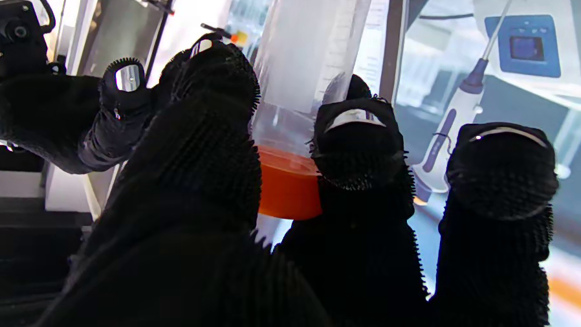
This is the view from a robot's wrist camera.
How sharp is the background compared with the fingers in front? The background is blurrier than the fingers in front.
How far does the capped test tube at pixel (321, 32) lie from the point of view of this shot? Around 10.6 cm.
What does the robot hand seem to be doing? It seems to be gripping or handling a clear plastic tube.
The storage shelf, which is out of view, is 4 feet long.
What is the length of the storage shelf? 4 feet
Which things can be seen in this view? black robotic fingers, a clear tube with an orange cap, a handheld lab tool, a device with a small screen
